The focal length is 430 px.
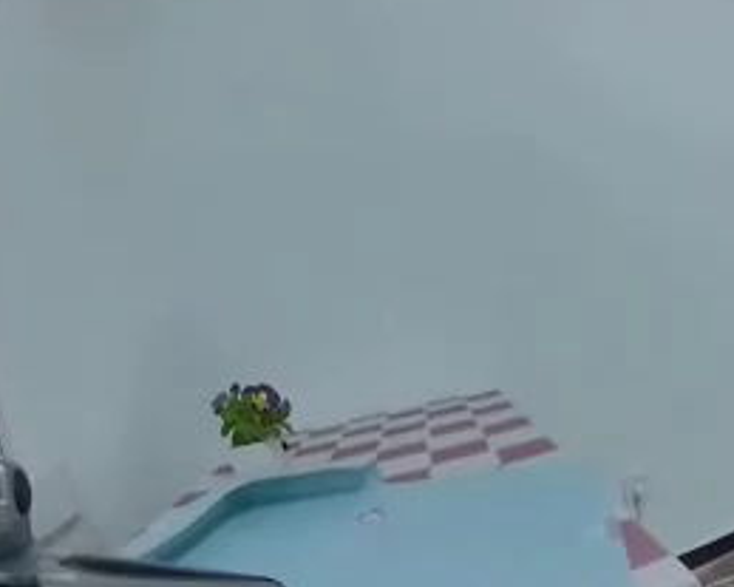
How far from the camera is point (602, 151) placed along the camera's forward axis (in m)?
0.998

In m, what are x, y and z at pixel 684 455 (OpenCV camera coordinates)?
(0.870, 0.437, 0.912)

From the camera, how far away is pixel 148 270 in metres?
1.080

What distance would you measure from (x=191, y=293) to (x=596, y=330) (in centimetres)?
98.1

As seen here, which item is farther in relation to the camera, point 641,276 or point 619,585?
point 641,276

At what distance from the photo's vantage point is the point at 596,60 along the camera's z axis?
1.022m

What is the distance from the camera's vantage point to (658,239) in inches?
38.09

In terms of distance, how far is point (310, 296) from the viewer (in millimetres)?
1035

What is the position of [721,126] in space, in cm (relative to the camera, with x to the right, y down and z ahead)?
(97.4, -56.7, 97.8)

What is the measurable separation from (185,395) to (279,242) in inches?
16.39

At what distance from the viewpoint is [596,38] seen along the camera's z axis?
1.028 m

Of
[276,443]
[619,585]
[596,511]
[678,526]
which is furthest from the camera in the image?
[678,526]

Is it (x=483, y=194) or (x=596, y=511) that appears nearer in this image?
(x=596, y=511)

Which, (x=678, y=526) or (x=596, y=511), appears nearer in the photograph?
(x=596, y=511)

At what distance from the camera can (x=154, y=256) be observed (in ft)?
3.544

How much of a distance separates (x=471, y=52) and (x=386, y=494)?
41.11 inches

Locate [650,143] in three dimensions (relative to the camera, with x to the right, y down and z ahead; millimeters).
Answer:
(717, -449, 989)

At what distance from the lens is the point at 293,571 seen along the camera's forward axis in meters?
0.363

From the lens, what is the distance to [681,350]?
93.7 centimetres

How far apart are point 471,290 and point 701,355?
2.249ft

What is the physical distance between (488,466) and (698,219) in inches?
39.21

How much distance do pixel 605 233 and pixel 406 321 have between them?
546mm

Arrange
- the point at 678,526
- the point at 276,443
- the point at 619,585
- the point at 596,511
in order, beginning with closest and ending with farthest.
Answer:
the point at 619,585 < the point at 596,511 < the point at 276,443 < the point at 678,526
